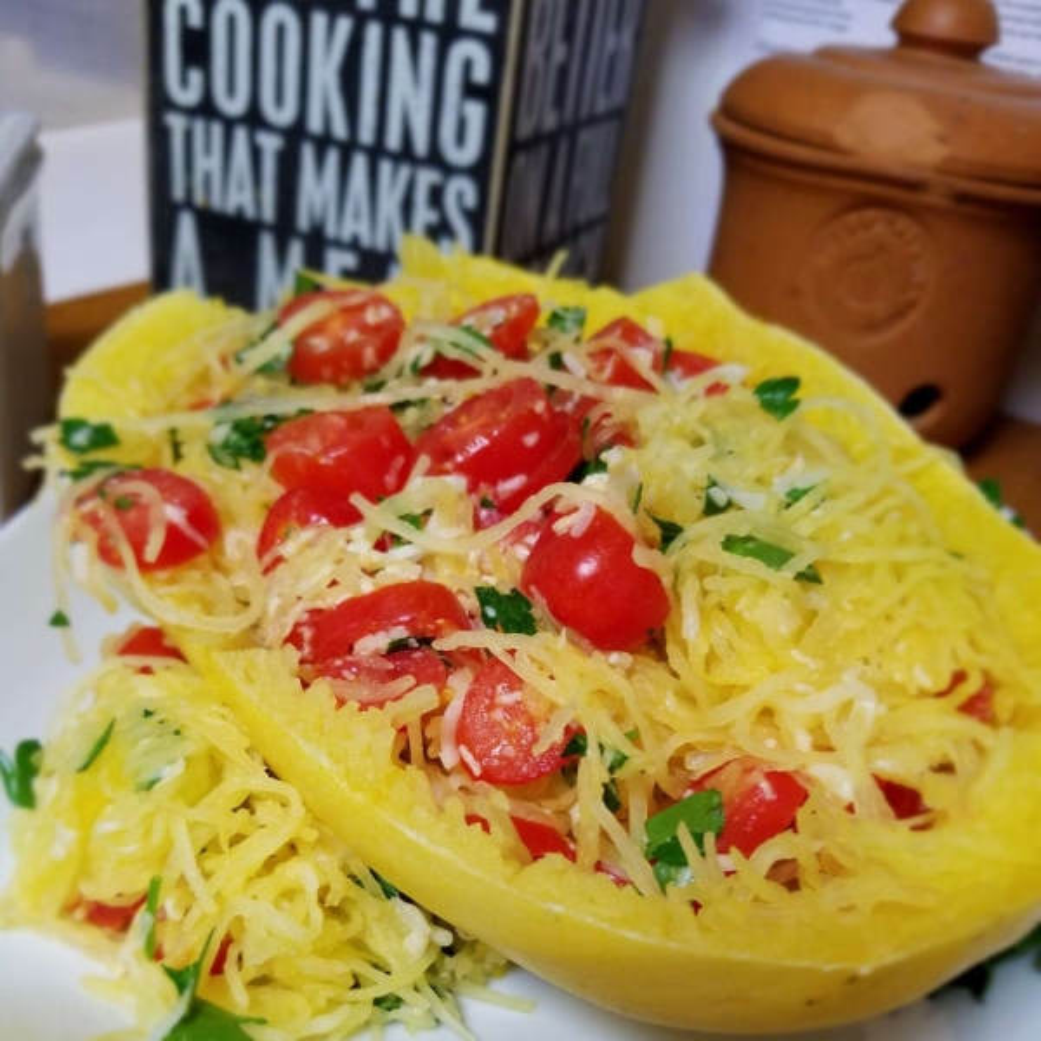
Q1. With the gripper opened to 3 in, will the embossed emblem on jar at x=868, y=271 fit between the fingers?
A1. yes

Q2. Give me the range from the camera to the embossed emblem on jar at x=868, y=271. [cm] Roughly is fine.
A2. 40 cm

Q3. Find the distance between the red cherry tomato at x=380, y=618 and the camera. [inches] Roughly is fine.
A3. 10 in

